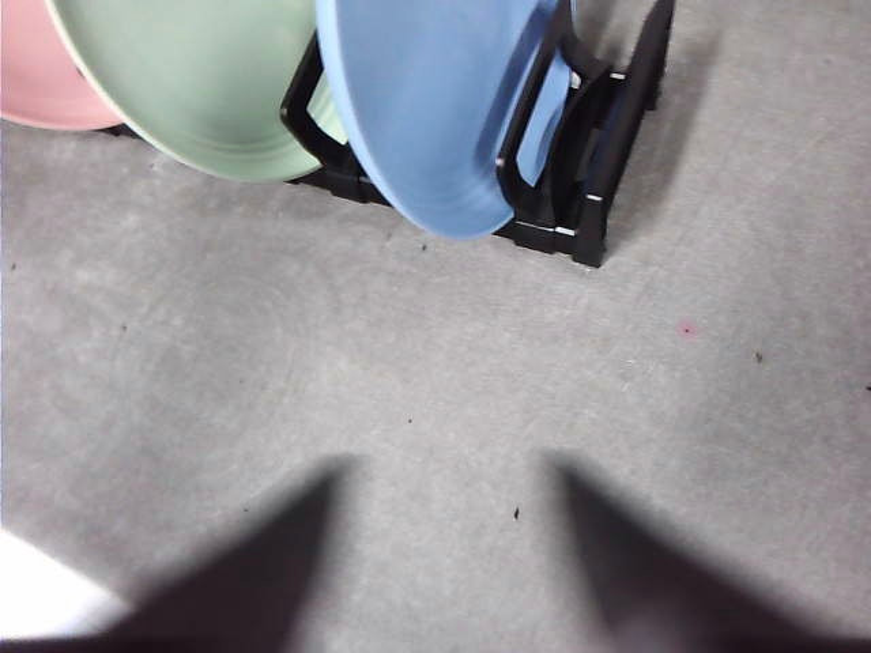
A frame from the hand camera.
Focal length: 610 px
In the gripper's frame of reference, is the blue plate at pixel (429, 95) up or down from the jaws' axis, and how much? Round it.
3 inches up
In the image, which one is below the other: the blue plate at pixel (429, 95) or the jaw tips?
the jaw tips
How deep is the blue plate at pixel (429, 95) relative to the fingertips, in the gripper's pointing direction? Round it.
8 inches
